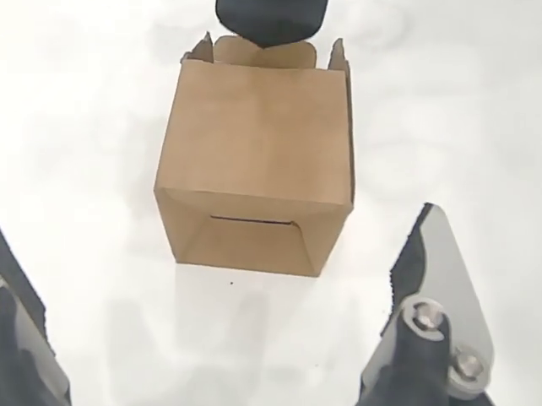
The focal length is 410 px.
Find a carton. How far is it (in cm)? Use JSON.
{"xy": [259, 159], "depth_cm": 17.0}
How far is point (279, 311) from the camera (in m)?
0.213
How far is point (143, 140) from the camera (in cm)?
27.9
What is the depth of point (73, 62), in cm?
32.5
